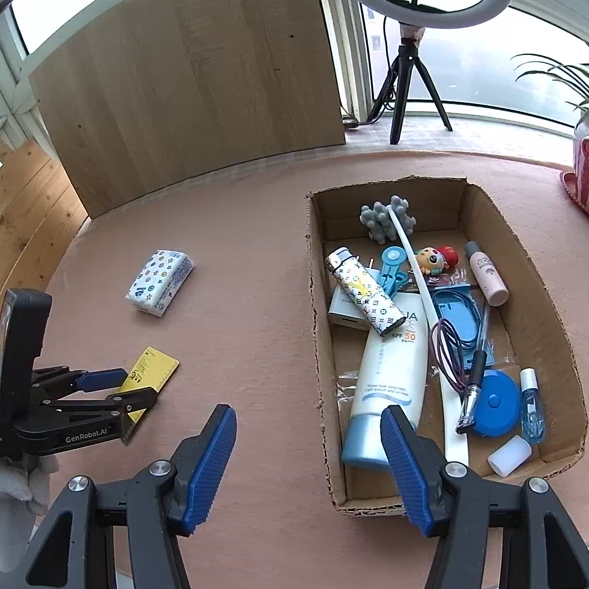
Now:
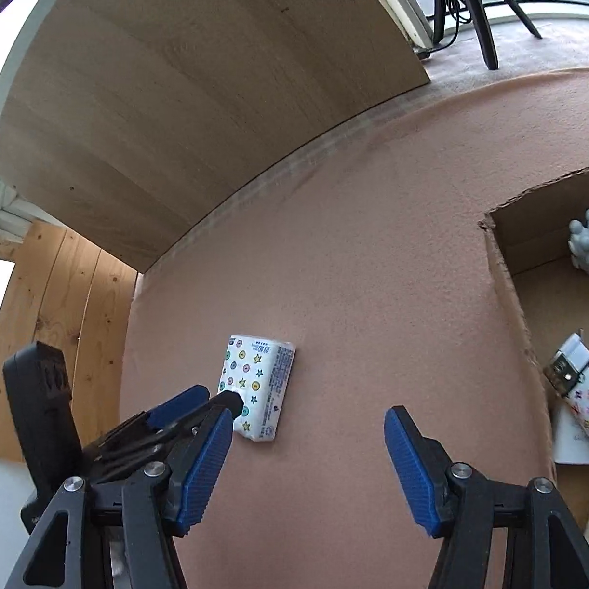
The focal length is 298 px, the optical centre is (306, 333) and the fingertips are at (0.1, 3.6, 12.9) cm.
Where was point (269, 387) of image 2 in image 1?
[171, 278]
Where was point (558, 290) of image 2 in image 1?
[359, 250]
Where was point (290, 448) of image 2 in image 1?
[171, 324]
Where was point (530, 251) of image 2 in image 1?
[345, 227]
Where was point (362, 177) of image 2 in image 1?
[271, 186]
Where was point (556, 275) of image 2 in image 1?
[363, 243]
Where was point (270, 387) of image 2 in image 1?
[172, 278]
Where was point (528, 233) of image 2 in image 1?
[341, 212]
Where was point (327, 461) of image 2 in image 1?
[193, 329]
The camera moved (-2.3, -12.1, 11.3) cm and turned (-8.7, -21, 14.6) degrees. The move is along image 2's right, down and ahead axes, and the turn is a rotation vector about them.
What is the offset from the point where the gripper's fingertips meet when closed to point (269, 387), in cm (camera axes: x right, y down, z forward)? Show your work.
In image 1: (171, 278)
Lens distortion: significant, but it mostly cancels in the depth
Without the rotation = (171, 278) rotated by (8.7, 21, -14.6) degrees = (271, 258)
Parallax in y = 258 − 387 = -129 px
Pixels from centre = 258 − 333 = -75 px
Depth = (focal length × move down − pixels from centre × move ahead) ÷ parallax = (298 × (-12.1) − (-75) × 11.3) ÷ (-129) = (-3605.8 − (-847.5)) ÷ (-129) = -2758.3 ÷ (-129) = 21.4 cm
Right of the camera = (x − centre x) × depth ÷ focal length = (269 − 306) × 21.4 ÷ 298 = -2.7 cm
Down from the camera = (y − centre y) × depth ÷ focal length = (387 − 333) × 21.4 ÷ 298 = 3.9 cm
From the fingertips = (right, down, depth) − fingertips = (-2.7, 3.9, 21.4) − (0.1, 3.6, 12.9) = (-2.8, 0.3, 8.5) cm
If I closed now, would that point be between the fingertips? no
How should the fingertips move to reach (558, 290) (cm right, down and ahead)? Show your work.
In image 1: (359, 250)
Lens distortion: significant, but it mostly cancels in the depth
Without the rotation = (359, 250) rotated by (8.7, 21, -14.6) degrees = (457, 154)
Parallax in y = 154 − 290 = -136 px
Pixels from centre = 154 − 333 = -179 px
Depth = (focal length × move down − pixels from centre × move ahead) ÷ parallax = (298 × (-12.1) − (-179) × 11.3) ÷ (-136) = (-3605.8 − (-2022.7)) ÷ (-136) = -1583.1 ÷ (-136) = 11.6 cm
Right of the camera ≈ 13.5 cm
Down from the camera ≈ -2.3 cm
From the fingertips = (right, down, depth) − fingertips = (13.5, -2.3, 11.6) − (0.1, 3.6, 12.9) = (13.4, -5.9, -1.3) cm
If I closed now, would that point be between the fingertips? no
